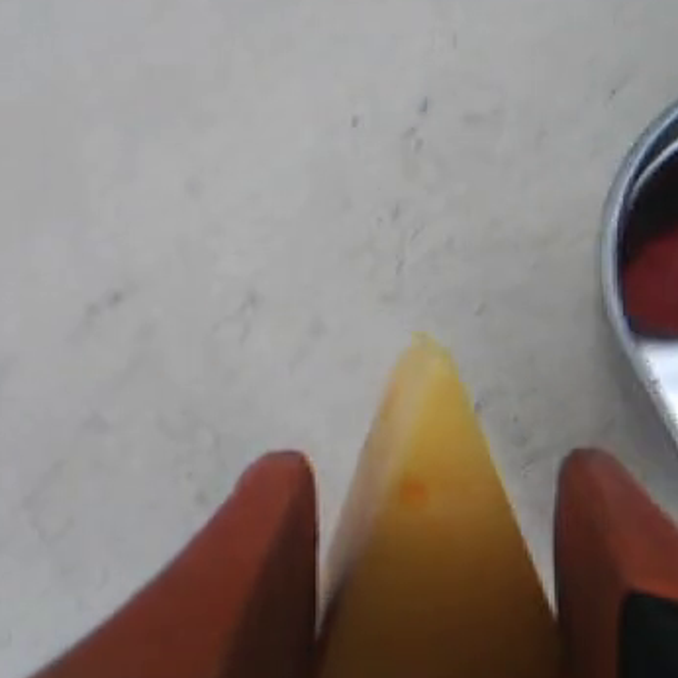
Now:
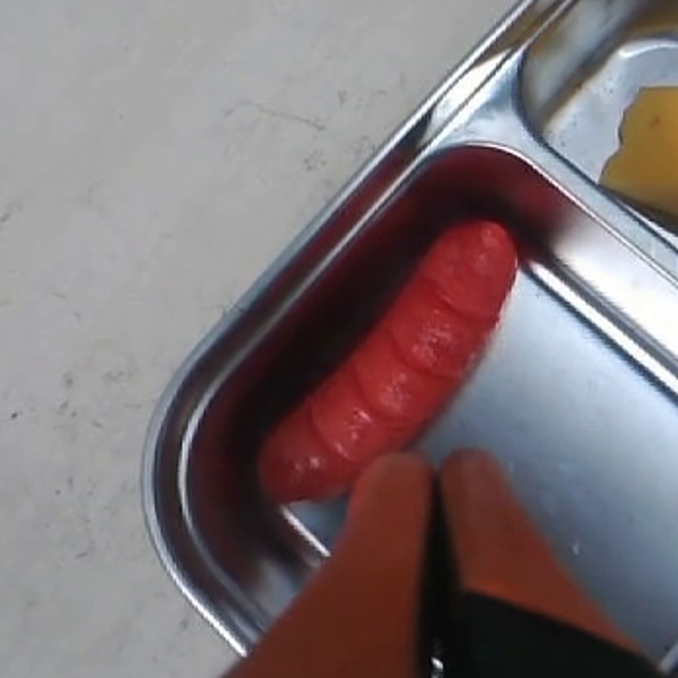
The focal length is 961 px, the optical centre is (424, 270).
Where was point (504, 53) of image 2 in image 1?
out of view
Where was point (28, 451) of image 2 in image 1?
[353, 162]
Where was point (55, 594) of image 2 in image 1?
[339, 325]
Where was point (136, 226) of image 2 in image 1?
out of view
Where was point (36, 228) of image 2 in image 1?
out of view
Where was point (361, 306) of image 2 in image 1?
out of view
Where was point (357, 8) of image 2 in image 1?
out of view
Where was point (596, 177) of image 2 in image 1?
out of view
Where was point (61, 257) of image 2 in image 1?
out of view
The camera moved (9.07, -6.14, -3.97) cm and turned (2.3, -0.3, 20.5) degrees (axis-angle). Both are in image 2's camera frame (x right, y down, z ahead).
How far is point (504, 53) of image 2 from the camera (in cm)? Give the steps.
Same point in image 1: out of view, so can't triangulate
Depth by eye ~ 23.7 cm
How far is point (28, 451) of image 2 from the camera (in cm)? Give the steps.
Same point in image 1: (353, 162)
Lens distortion: small
With the camera's turn undone = (353, 162) rotated by (-2.3, 0.3, -20.5) degrees = (332, 231)
Disparity in x = 332 - 28 = 304 px
Pixels from centre = 332 - 424 = -92 px
Depth = (focal length * move right - pixels from centre * move ahead) / disparity = (961 * 9.07 - (-92) * (-3.97)) / 304 = (8716.27 - 365.24) / 304 = 8351.03 / 304 = 27.5 cm
